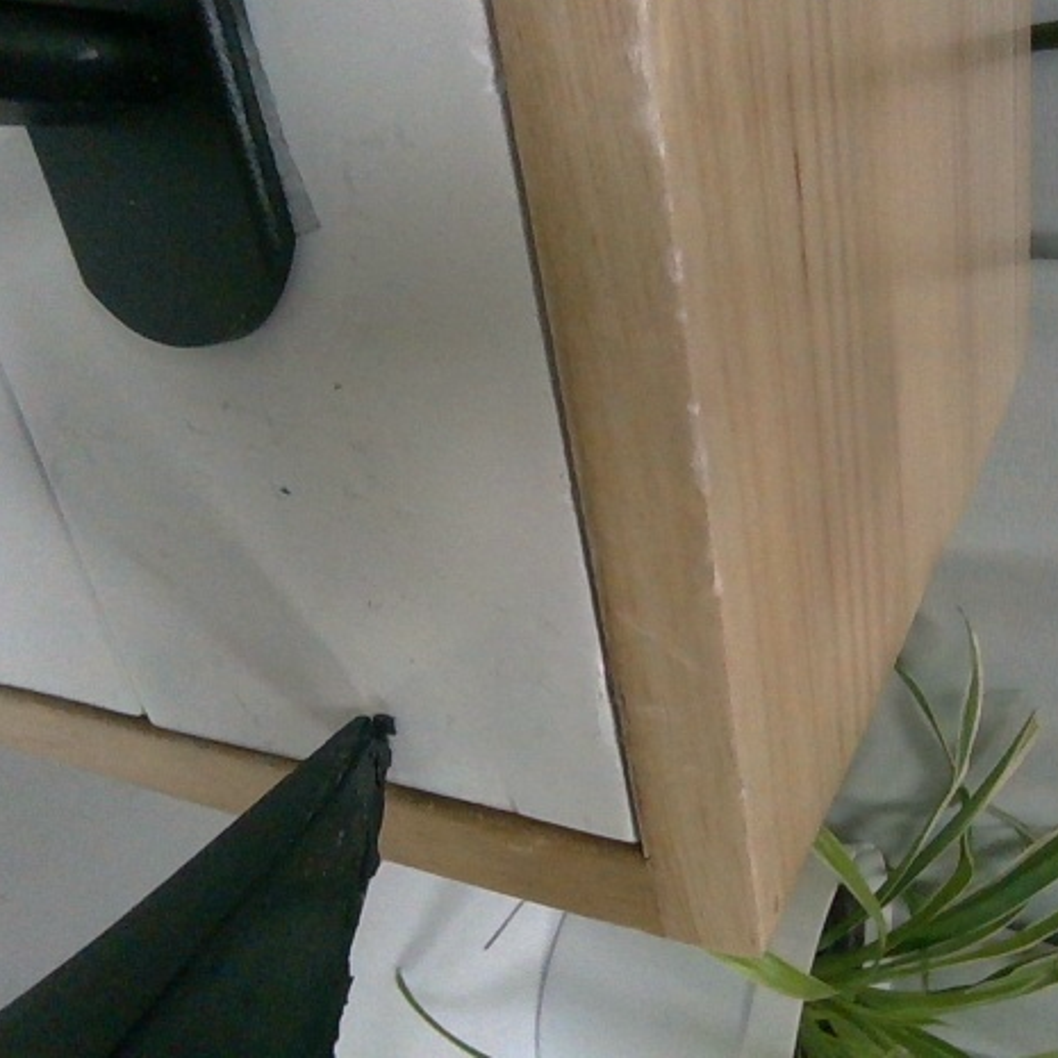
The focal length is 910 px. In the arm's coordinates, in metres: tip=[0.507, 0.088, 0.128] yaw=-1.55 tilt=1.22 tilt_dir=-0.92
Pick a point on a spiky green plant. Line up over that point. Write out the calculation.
Spiky green plant: pixel (947, 877)
Where the gripper would land: (722, 726)
Gap right in the image ≈ 0.388 m
Gap up in the image ≈ -0.131 m
Image right, in the arm's axes = (cos(yaw), sin(yaw)) = (cos(-1.55), sin(-1.55)) = (0.021, -1.000)
Image up, in the arm's axes = (-sin(yaw), cos(yaw)) = (1.000, 0.021)
Move = gap right × image right + gap up × image up = 0.388 × (0.021, -1.000) + (-0.131) × (1.000, 0.021) = (-0.123, -0.391) m
New position = tip + move = (0.507, 0.088) + (-0.123, -0.391) = (0.384, -0.303) m
Length of the move = √((-0.123)² + (-0.391)²) = 0.410 m
Lined up before the move (within 0.02 m)? 0.410 ≥ 0.02, so no
